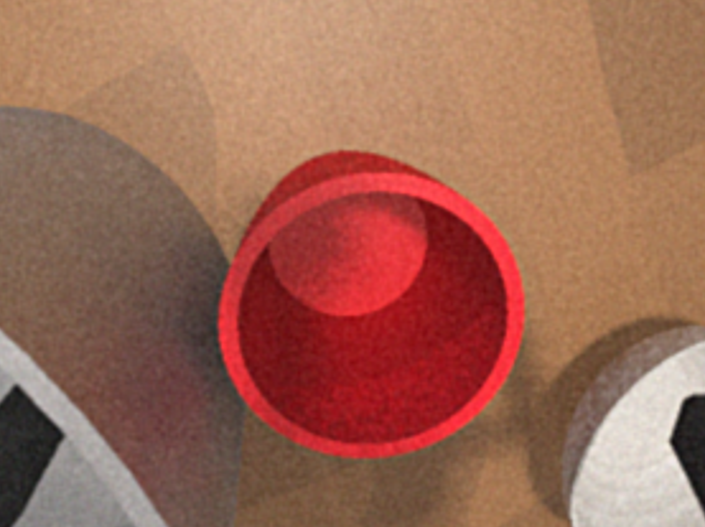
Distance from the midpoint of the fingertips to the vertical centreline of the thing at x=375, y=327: 8 mm
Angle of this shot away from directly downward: 18°
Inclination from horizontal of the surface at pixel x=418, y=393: 88°
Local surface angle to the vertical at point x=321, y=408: 1°
